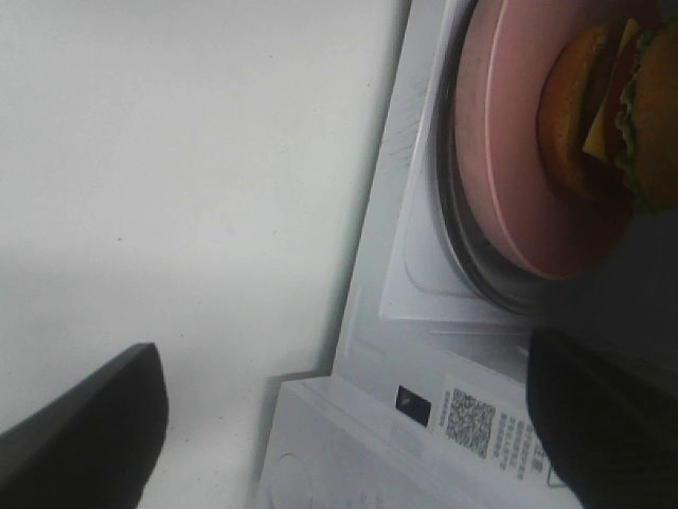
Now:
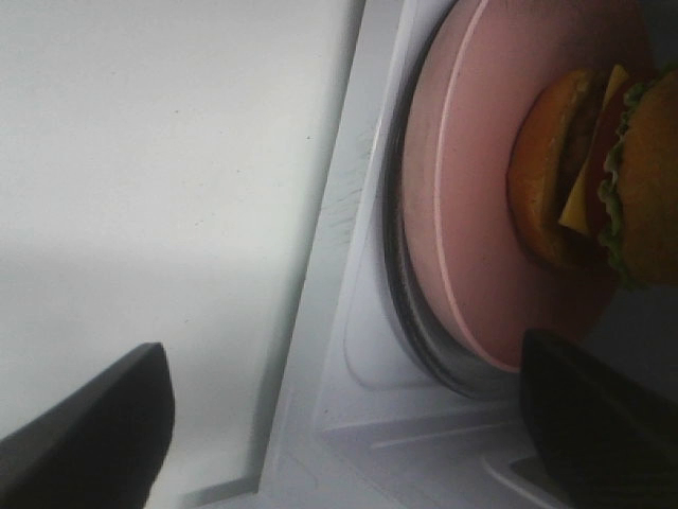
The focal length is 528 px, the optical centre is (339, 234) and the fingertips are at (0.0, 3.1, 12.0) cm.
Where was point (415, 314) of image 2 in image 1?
[462, 231]
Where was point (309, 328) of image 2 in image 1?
[374, 238]
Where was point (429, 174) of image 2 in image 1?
[480, 99]
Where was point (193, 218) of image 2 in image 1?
[281, 146]
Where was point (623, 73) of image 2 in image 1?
[635, 25]
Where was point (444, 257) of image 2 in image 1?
[491, 168]
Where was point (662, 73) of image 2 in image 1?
[667, 23]
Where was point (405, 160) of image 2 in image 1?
[457, 91]
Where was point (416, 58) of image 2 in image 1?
[464, 10]
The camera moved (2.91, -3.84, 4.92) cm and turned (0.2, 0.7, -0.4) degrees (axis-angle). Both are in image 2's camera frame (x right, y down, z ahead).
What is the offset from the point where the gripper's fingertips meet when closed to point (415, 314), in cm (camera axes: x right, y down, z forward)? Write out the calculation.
In image 1: (462, 231)
Lens distortion: small
With the camera's turn undone = (462, 231) rotated by (-0.2, -0.7, 0.4) degrees = (455, 234)
Shift in y = 234 - 314 = -80 px
Pixels from centre = 234 - 234 = 0 px
Depth = (focal length · move down - pixels from centre · move ahead) / shift = (528 · (-3.84) - 0 · 4.92) / (-80) = (-2027.52 - 0) / (-80) = -2027.52 / (-80) = 25.3 cm
Right of the camera = (x - centre x) · depth / focal length = (415 - 339) · 25.3 / 528 = 3.6 cm
Down from the camera = (y - centre y) · depth / focal length = (314 - 234) · 25.3 / 528 = 3.8 cm
From the fingertips = (right, down, depth) - fingertips = (3.6, 3.8, 25.3) - (0.0, 3.1, 12.0) = (3.6, 0.7, 13.3) cm
Between the fingers? no
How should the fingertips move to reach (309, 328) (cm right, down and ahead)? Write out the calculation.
In image 1: (374, 238)
Lens distortion: small
With the camera's turn undone = (374, 238) rotated by (-0.2, -0.7, 0.4) degrees = (367, 240)
Shift in y = 240 - 328 = -88 px
Pixels from centre = 240 - 234 = 6 px
Depth = (focal length · move down - pixels from centre · move ahead) / shift = (528 · (-3.84) - 6 · 4.92) / (-88) = (-2027.52 - 29.52) / (-88) = -2057.04 / (-88) = 23.4 cm
Right of the camera = (x - centre x) · depth / focal length = (309 - 339) · 23.4 / 528 = -1.3 cm
Down from the camera = (y - centre y) · depth / focal length = (328 - 234) · 23.4 / 528 = 4.2 cm
From the fingertips = (right, down, depth) - fingertips = (-1.3, 4.2, 23.4) - (0.0, 3.1, 12.0) = (-1.3, 1.1, 11.4) cm
Between the fingers? no
